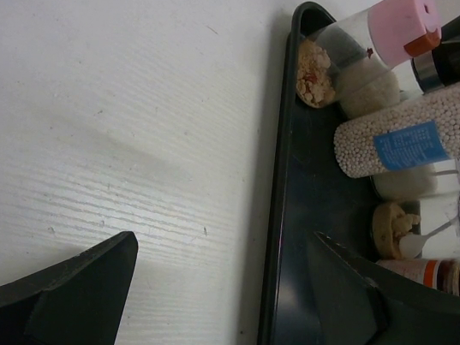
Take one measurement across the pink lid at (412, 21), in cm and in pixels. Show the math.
Physical size ≈ 5.0 cm
Edge pixels: (372, 40), (437, 10)
Size in pixels = √((437 - 372)² + (40 - 10)²) = 72 px
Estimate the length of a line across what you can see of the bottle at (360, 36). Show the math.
Physical size ≈ 5.1 cm
Edge pixels: (350, 16), (380, 75)
Size in pixels = √((380 - 350)² + (75 - 16)²) = 66 px
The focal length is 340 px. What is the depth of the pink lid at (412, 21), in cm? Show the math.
Depth = focal length · physical size / size in pixels = 340 · 5.0 / 72 = 23.6 cm
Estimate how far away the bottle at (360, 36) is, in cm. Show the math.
Depth = focal length · physical size / size in pixels = 340 · 5.1 / 66 = 26.3 cm
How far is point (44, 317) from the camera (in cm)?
7.9
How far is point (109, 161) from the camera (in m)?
0.182
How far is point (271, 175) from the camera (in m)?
0.264
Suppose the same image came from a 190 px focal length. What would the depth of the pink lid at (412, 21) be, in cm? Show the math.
Depth = focal length · physical size / size in pixels = 190 · 5.0 / 72 = 13.2 cm
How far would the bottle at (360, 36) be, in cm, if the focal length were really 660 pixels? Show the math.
Depth = focal length · physical size / size in pixels = 660 · 5.1 / 66 = 51.0 cm
